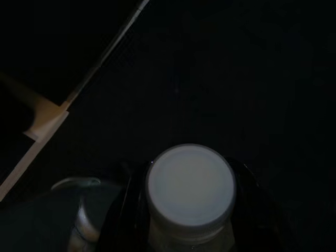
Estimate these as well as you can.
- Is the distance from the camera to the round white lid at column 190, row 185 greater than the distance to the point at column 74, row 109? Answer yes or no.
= no
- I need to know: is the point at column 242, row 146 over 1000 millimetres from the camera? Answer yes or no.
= no
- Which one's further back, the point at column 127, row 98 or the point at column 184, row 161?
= point at column 127, row 98
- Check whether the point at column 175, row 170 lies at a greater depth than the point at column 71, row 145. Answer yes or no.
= no
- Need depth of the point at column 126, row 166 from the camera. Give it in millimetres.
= 640
